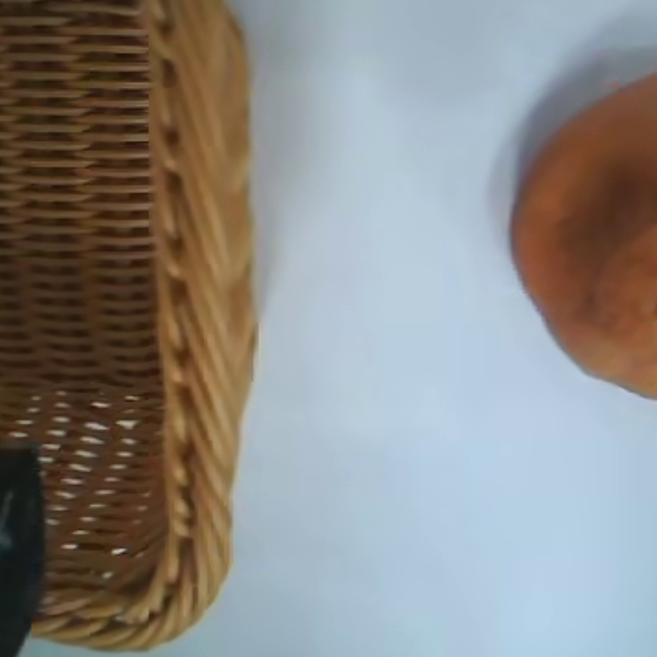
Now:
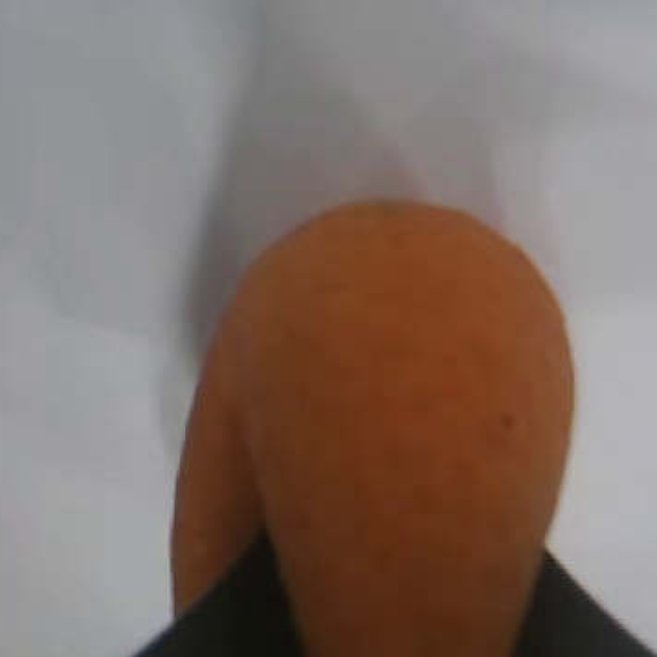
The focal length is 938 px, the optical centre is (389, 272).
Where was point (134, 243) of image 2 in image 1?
[539, 89]
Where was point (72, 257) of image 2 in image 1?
[498, 92]
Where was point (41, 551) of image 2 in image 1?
[392, 288]
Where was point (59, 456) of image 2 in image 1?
[434, 221]
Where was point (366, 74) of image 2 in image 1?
out of view
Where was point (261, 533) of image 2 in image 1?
on the gripper
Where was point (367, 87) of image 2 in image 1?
out of view
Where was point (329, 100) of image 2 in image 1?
out of view
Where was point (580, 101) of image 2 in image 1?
out of view
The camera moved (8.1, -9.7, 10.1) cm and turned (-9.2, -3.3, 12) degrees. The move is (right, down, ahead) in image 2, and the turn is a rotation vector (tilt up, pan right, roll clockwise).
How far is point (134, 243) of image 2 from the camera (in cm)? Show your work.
In image 1: (539, 89)
Lens distortion: small
Without the rotation = (539, 89) rotated by (9.2, 3.3, -12) degrees = (543, -111)
Disparity in x = 543 - 134 = 409 px
Pixels from centre = 543 - 389 = 154 px
Depth = (focal length * move right - pixels from centre * move ahead) / disparity = (938 * 8.1 - 154 * 10.1) / 409 = (7597.8 - 1555.4) / 409 = 6042.4 / 409 = 14.8 cm
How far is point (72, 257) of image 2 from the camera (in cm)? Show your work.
In image 1: (498, 92)
Lens distortion: small
Without the rotation = (498, 92) rotated by (9.2, 3.3, -12) degrees = (501, -98)
Disparity in x = 501 - 72 = 429 px
Pixels from centre = 501 - 389 = 112 px
Depth = (focal length * move right - pixels from centre * move ahead) / disparity = (938 * 8.1 - 112 * 10.1) / 429 = (7597.8 - 1131.2) / 429 = 6466.6 / 429 = 15.1 cm
